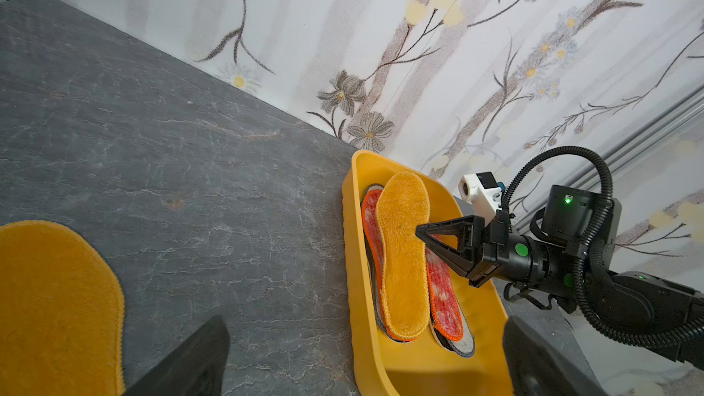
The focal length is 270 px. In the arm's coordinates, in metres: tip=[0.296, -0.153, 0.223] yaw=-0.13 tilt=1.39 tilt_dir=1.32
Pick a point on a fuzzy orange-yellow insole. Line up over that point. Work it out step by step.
Fuzzy orange-yellow insole: pixel (402, 267)
Spot straight below the gripper: below the image
Gap right in the image ≈ 0.151 m
Gap up in the image ≈ 0.162 m
Image right, in the arm's axes = (cos(yaw), sin(yaw)) = (cos(-0.13), sin(-0.13)) = (0.992, -0.130)
Image up, in the arm's axes = (-sin(yaw), cos(yaw)) = (0.130, 0.992)
Move = gap right × image right + gap up × image up = 0.151 × (0.992, -0.130) + 0.162 × (0.130, 0.992) = (0.171, 0.141) m
New position = tip + move = (0.296, -0.153) + (0.171, 0.141) = (0.467, -0.012) m
Distance to move = √(0.171² + 0.141²) = 0.222 m
Lined up before moving (within 0.02 m)? 0.222 ≥ 0.02, so no
